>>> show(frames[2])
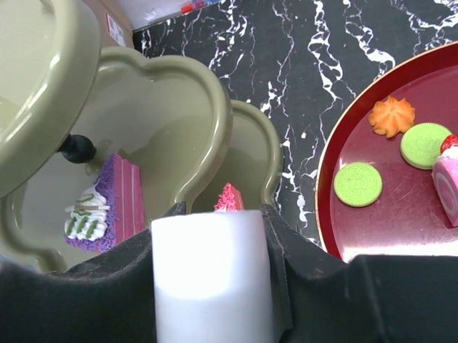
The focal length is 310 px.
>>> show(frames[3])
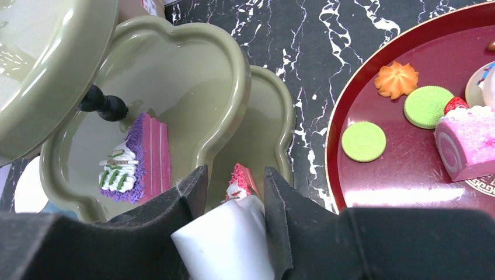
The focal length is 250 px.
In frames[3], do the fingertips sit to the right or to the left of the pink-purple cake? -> left
